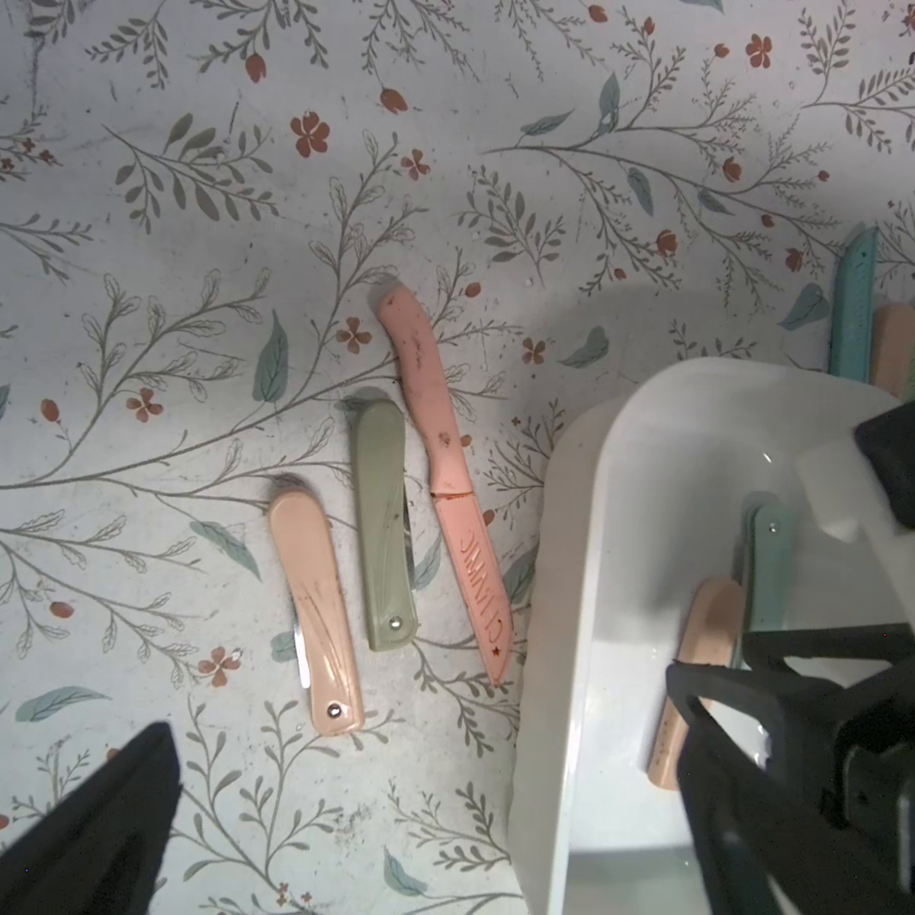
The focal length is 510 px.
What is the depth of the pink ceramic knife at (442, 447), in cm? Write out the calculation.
Real span ≈ 16.8 cm
Edges: (395, 287), (507, 669)
Apparent span = sqrt((507 - 395)^2 + (669 - 287)^2) = 398 px
Distance from the camera = focal length * real span / apparent span = 510 * 16.8 / 398 = 21.5 cm
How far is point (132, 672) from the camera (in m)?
0.205
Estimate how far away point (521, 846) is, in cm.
22.0
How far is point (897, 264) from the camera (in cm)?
29.0
